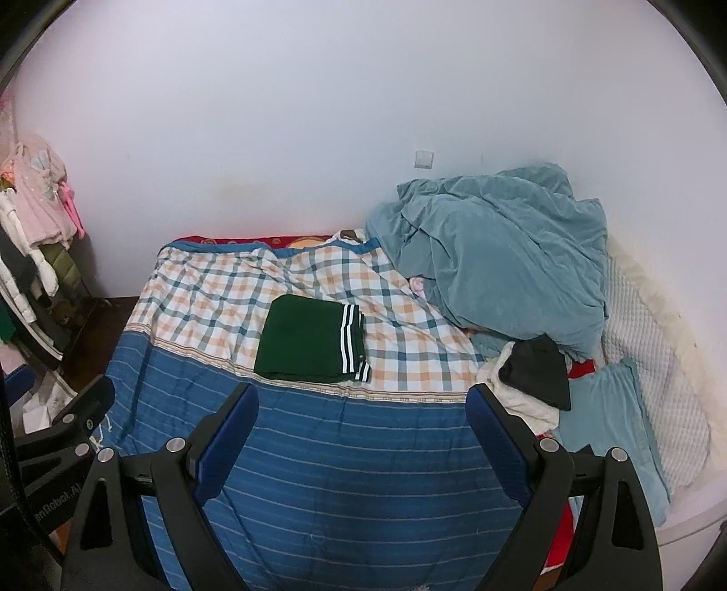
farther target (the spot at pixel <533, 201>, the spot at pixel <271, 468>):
The spot at pixel <533, 201>.
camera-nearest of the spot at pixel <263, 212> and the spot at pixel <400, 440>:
The spot at pixel <400, 440>.
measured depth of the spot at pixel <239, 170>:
110 cm.
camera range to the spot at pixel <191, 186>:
109 cm.
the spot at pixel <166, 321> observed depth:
101 cm.
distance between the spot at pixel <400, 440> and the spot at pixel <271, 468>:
40 cm.
